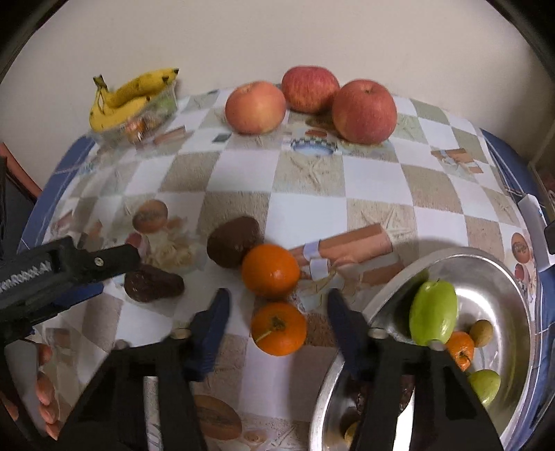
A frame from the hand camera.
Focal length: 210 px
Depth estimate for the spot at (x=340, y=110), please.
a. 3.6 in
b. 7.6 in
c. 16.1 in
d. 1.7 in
b

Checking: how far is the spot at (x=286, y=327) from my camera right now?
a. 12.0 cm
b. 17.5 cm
a

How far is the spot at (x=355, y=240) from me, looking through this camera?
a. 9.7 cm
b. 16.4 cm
b

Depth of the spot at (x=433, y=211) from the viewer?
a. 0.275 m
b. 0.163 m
b

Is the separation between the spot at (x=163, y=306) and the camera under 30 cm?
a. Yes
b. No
a

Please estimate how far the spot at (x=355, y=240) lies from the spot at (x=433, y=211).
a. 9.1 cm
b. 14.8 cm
a

